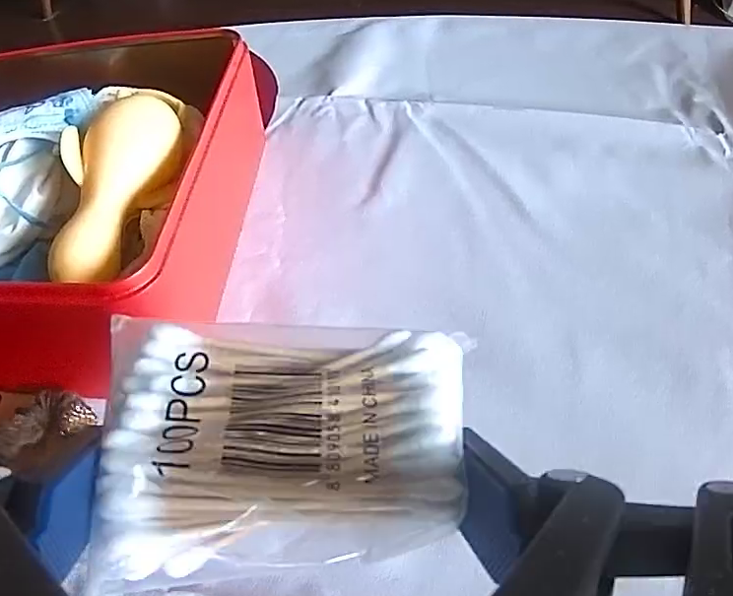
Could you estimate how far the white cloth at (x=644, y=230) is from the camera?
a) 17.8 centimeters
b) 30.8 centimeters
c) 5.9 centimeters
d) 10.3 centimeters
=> b
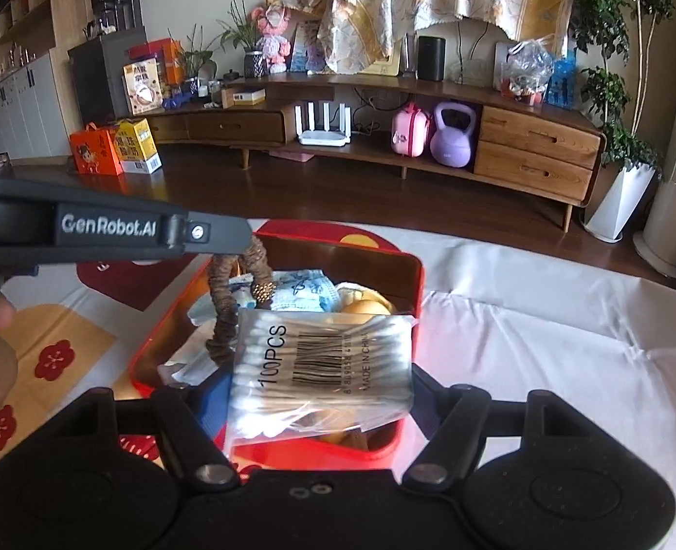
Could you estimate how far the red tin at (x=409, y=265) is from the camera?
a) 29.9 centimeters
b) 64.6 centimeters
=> a
